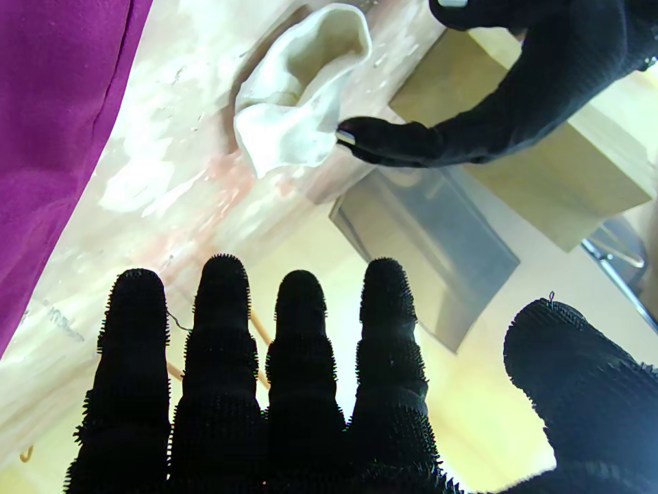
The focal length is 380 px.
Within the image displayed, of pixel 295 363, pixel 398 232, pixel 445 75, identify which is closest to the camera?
pixel 295 363

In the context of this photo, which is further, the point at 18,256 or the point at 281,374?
the point at 18,256

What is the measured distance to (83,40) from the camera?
0.099 m

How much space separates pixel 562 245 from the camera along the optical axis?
1.490 feet

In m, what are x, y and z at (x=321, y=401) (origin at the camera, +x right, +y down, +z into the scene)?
(-0.002, 0.042, 0.100)

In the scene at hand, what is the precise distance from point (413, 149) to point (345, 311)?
505 millimetres

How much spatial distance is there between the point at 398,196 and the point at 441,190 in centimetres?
13.1

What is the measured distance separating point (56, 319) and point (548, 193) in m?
0.476

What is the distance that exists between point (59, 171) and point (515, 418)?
2.837ft

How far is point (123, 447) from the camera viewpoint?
0.073 m

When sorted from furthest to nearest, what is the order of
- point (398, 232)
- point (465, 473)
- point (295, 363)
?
point (398, 232) → point (465, 473) → point (295, 363)

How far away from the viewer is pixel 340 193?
2.417 ft

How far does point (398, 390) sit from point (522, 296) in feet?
3.046

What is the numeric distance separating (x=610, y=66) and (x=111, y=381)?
0.857ft

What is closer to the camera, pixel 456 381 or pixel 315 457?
pixel 315 457

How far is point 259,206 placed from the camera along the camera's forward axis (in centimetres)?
37.1

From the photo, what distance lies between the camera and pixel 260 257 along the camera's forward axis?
612mm

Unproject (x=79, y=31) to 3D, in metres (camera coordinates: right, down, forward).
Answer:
(-0.067, -0.058, 0.097)

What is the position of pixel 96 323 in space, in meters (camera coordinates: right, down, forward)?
(-0.179, 0.059, 0.278)

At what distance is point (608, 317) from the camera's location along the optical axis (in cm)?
101.8

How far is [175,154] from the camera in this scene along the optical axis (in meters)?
0.185

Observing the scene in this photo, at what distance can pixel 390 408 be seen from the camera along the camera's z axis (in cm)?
9.6

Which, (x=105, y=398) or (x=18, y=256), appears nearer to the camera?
(x=105, y=398)
